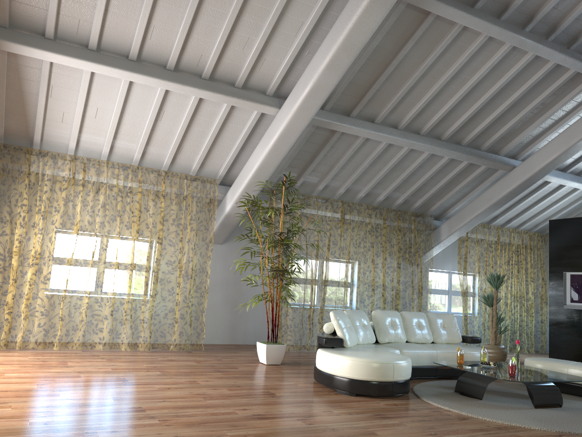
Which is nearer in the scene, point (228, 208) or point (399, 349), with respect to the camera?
point (399, 349)

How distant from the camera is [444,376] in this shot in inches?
249

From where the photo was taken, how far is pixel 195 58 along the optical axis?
5882 mm

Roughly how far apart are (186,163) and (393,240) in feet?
26.7

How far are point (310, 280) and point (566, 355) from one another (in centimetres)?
619

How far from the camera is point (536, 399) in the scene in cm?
484

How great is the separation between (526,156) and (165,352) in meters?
6.68

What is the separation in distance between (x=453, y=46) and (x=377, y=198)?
3342 millimetres

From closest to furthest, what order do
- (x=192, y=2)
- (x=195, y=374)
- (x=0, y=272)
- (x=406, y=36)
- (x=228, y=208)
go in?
(x=192, y=2)
(x=195, y=374)
(x=406, y=36)
(x=228, y=208)
(x=0, y=272)

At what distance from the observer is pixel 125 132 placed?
22.2 ft

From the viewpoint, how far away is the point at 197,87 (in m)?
5.94

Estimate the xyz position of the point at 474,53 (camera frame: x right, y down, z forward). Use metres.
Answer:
(2.34, -2.11, 6.43)

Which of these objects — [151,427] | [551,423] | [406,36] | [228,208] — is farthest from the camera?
[228,208]

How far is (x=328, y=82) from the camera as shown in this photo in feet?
18.7

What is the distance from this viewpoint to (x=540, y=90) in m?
7.23

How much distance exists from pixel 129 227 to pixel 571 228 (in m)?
10.4

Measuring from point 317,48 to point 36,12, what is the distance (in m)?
3.04

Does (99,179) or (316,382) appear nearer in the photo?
(316,382)

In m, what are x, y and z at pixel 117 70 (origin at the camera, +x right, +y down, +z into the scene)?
(-1.91, -1.62, 5.55)

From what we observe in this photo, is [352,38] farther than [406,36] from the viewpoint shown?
No

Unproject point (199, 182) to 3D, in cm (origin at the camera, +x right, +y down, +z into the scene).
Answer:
(-245, -95, 1343)

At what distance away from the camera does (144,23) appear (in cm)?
532

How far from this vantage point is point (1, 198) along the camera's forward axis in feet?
45.8
